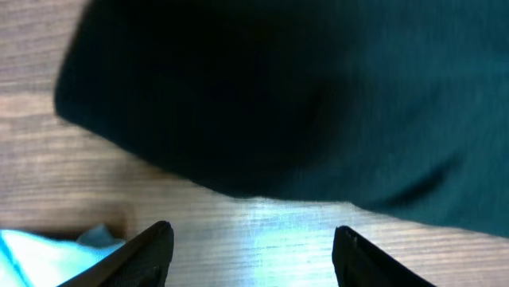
What distance along the pointing axis separates the jaws from the black fabric located at (319, 100), in centimeters?
=> 4.1
what sideways move puts the gripper in line with the black fabric located at (319, 100), in centimeters? Use signs: + is right.
=> 2.9
